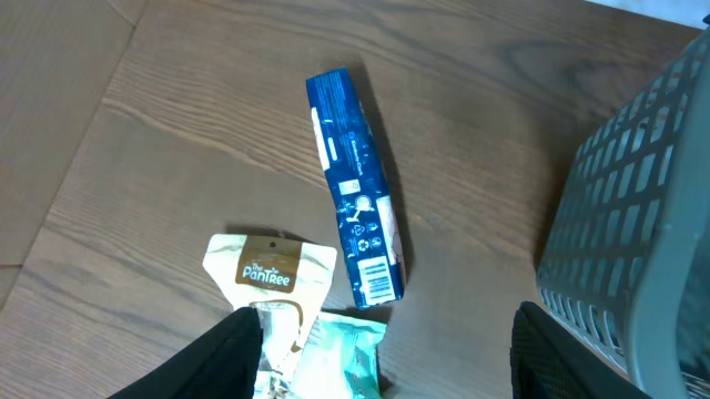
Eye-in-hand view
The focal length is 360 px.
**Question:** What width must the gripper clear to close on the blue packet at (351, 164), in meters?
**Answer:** 0.061 m

